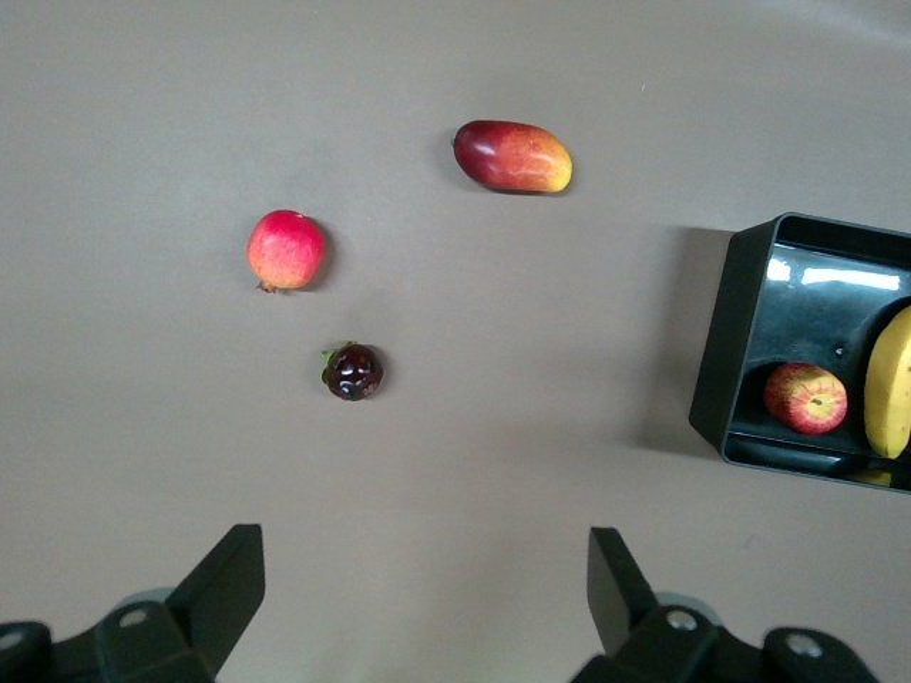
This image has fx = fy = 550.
<question>distance camera the box at pixel (812, 288)
Reply in plain English.</question>
<answer>I'd say 23.9in.</answer>
<question>Looking at the small dark fruit at pixel (352, 376), how wide is it? Reply in plain English.</question>
<answer>Roughly 2.4in.</answer>
<question>Hey, how wide's the red fruit at pixel (286, 245)? Reply in plain English.</question>
<answer>About 3.0in, judging by the image.</answer>
<question>How long would a straight line from the small dark fruit at pixel (352, 376) to the red fruit at pixel (286, 245) be? Reply in plain English.</question>
<answer>approx 5.7in</answer>
<question>How much distance separates the camera from the apple at pixel (804, 394)? Reply in plain English.</question>
<answer>Roughly 21.9in from the viewpoint.</answer>
